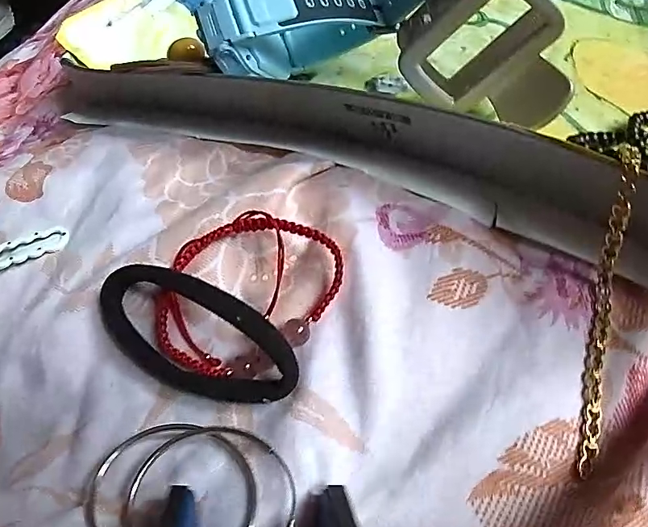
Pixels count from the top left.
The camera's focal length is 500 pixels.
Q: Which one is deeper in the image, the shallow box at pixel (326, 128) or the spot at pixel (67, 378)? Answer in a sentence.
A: Between the shallow box at pixel (326, 128) and the spot at pixel (67, 378), the one that lies farther from the camera is the shallow box at pixel (326, 128).
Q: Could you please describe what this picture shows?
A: Various accessories are spread over a pale floral cloth, with more items, including a light blue strap and a beige clip-like object, in a shallow box at the top.
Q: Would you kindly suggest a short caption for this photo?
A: Bracelets and accessories on floral fabric
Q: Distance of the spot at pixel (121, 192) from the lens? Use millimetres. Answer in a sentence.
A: The distance between the lens and the spot at pixel (121, 192) is 183 mm.
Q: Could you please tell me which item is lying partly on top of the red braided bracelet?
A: A black oval band is lying partly on top of it.
